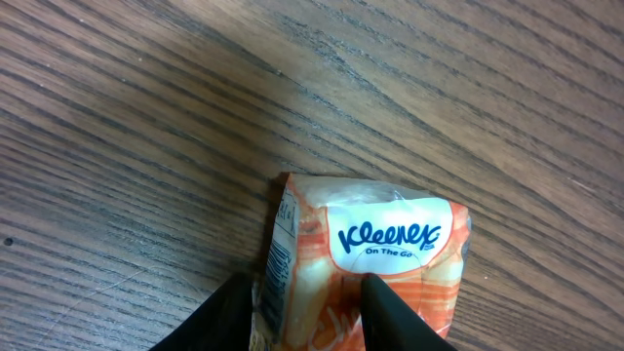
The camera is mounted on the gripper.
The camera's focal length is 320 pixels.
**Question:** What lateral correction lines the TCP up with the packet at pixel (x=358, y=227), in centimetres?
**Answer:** Right 1.3 centimetres.

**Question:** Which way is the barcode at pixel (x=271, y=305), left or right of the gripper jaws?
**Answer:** Left.

